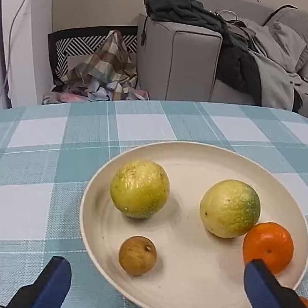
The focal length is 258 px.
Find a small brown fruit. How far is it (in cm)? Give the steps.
Location: (137, 249)
Edge pixels: (119, 264), (155, 247)
Size in pixels = sqrt((155 - 119)**2 + (264 - 247)**2) = 40 px
Real size ~ 2.8 cm
Depth = focal length * real size / size in pixels = 258 * 2.8 / 40 = 18.1 cm
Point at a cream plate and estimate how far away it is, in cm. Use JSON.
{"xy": [193, 162], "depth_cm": 28.0}
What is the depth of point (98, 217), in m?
0.213
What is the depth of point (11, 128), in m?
0.329
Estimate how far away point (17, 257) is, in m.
0.185
